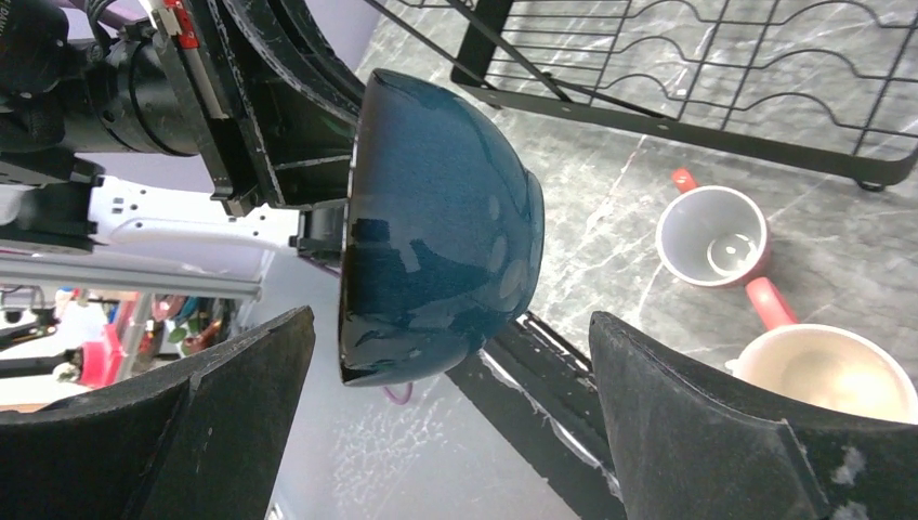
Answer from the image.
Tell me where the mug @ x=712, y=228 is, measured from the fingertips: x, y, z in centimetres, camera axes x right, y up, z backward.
(20.0, 4.2, -22.0)
